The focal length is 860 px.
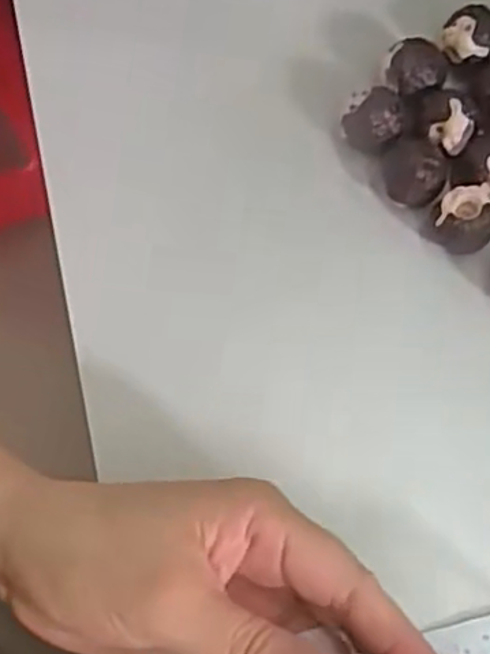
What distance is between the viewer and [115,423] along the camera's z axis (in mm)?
321

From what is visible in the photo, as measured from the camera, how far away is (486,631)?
289mm

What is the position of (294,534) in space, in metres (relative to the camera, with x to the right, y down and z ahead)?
(0.015, 0.062, 0.251)

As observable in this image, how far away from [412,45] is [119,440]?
190 millimetres

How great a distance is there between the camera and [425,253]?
1.101ft

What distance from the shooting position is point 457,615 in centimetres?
29.3

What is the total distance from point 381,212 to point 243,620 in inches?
6.81

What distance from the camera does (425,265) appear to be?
1.099 feet

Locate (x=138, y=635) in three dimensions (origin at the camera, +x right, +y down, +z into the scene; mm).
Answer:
(-29, 86, 236)

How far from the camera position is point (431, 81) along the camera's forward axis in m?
0.333

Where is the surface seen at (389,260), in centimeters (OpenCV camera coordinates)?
(5.7, -2.6, 33.6)

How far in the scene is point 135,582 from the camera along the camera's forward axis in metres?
0.234

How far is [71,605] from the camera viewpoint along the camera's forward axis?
0.793 ft

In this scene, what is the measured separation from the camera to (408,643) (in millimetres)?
239
